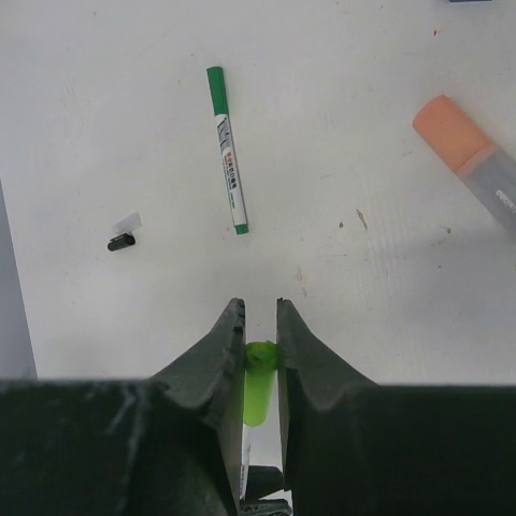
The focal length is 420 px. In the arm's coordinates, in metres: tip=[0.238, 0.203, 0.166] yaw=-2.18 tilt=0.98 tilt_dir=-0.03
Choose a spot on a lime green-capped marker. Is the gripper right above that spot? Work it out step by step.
Lime green-capped marker: at (216, 80)
Spot straight below the gripper: (415, 268)
Offset right in the image: about -0.164 m
Offset up in the image: about 0.143 m
Image right, in the arm's axes = (cos(yaw), sin(yaw)) = (cos(-2.18), sin(-2.18)) = (-0.572, -0.820)
Image up, in the arm's axes = (-sin(yaw), cos(yaw)) = (0.820, -0.572)
Move = offset right * image right + offset up * image up = -0.164 * (-0.572, -0.820) + 0.143 * (0.820, -0.572) = (0.211, 0.053) m
Goal = tip + move = (0.238, 0.203) + (0.211, 0.053) = (0.449, 0.256) m
Distance to move = sqrt(0.211^2 + 0.053^2) = 0.218 m
Lined up (within 0.02 m)? 0.218 >= 0.02, so no
